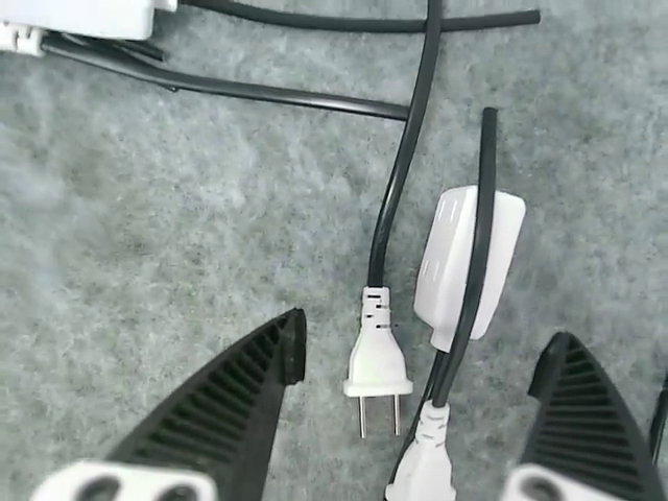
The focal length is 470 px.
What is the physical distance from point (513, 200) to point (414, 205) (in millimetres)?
38

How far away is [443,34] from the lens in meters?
0.179

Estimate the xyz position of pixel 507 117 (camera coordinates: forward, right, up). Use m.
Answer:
(0.182, 0.063, 0.051)

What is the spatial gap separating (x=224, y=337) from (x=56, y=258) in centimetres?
6.3

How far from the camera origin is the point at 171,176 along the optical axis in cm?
16.7

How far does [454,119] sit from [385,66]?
33 mm

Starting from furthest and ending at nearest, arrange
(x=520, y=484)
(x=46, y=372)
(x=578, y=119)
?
(x=578, y=119), (x=46, y=372), (x=520, y=484)

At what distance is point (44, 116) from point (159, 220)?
0.052 m

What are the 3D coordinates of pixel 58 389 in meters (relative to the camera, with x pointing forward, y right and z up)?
(0.162, -0.098, -0.048)

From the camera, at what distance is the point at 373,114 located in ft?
0.573

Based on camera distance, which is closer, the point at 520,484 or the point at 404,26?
the point at 520,484

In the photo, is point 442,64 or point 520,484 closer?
point 520,484

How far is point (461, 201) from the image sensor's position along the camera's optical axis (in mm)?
155

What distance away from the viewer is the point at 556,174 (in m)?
0.184

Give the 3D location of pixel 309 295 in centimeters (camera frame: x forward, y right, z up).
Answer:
(17.2, -1.3, -1.6)

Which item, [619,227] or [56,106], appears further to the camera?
[619,227]

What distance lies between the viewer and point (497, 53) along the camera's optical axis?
0.181 m

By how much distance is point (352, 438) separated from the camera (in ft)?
0.570

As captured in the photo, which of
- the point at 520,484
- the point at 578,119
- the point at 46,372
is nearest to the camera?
the point at 520,484

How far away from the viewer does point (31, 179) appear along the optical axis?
0.162 meters

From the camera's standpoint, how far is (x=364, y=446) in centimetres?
17.4

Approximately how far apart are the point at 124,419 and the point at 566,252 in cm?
17.4

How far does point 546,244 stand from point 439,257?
2.04 inches
